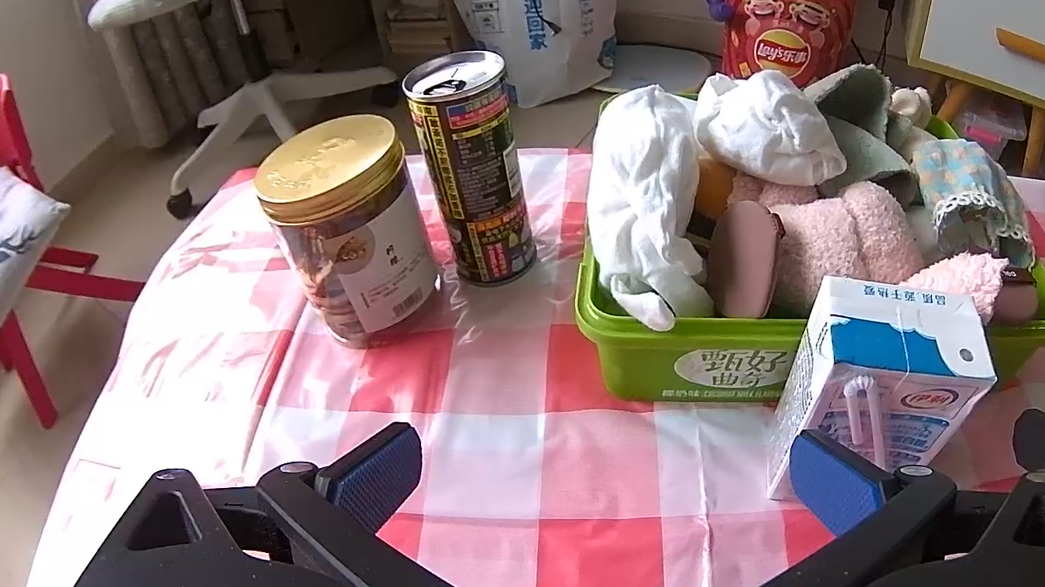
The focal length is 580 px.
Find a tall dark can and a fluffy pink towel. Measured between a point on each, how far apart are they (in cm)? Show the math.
Tall dark can: at (472, 170), depth ≈ 28.5 cm
Fluffy pink towel: at (840, 240), depth ≈ 22.0 cm
Difference in the image plane ≈ 16.8 cm
Depth difference = 28.5 - 22.0 = 6.5 cm
Distance = sqrt(difference in the image plane^2 + depth difference^2) = sqrt(16.8^2 + 6.5^2) = 18.0 cm
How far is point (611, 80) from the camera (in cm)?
114.2
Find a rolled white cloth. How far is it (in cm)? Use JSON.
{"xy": [766, 131], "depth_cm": 23.0}
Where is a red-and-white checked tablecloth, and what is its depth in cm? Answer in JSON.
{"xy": [488, 398], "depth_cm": 28.8}
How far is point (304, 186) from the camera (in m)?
0.246
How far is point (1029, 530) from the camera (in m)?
0.074
